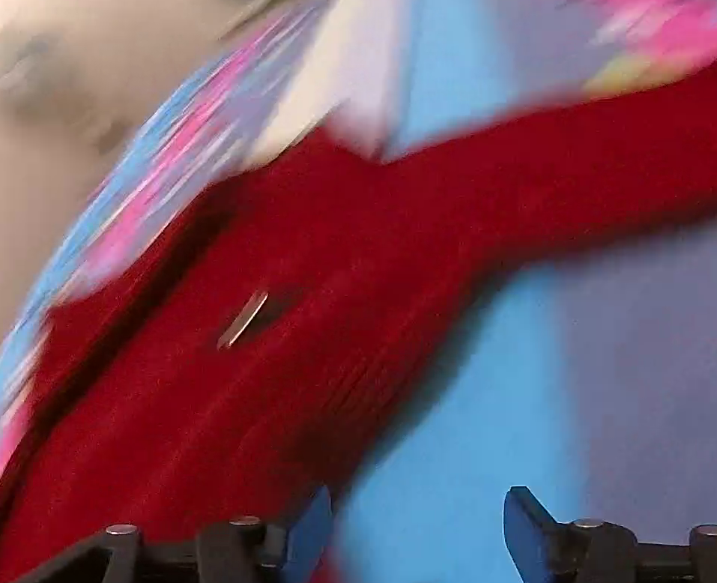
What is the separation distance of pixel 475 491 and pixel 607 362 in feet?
0.23

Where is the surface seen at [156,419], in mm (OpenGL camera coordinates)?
(-125, -75, -324)

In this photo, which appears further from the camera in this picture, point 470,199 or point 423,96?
point 423,96

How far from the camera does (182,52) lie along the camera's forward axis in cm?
195.8

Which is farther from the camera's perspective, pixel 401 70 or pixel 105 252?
pixel 105 252

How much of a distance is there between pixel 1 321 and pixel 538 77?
1840mm

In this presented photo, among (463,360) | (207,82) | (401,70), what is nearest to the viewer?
(463,360)

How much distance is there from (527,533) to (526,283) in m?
0.17

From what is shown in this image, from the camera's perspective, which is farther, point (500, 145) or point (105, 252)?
point (105, 252)

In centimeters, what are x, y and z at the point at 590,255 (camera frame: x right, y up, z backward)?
(10.7, 1.9, -24.6)

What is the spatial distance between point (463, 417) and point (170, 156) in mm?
817

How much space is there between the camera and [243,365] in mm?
295

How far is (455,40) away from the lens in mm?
574

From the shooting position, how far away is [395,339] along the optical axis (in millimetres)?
252

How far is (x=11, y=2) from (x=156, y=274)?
2151mm

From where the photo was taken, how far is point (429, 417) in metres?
0.23

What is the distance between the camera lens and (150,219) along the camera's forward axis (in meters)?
0.69

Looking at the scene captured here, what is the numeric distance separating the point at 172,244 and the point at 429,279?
268 millimetres

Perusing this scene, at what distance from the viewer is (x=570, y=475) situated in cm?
17.7

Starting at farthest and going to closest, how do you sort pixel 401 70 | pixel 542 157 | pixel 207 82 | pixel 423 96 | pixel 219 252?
pixel 207 82, pixel 401 70, pixel 423 96, pixel 219 252, pixel 542 157

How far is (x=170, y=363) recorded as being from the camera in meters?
0.36

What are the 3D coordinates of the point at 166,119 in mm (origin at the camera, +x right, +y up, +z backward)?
(-439, 398, -1192)

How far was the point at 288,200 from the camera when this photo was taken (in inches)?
15.39
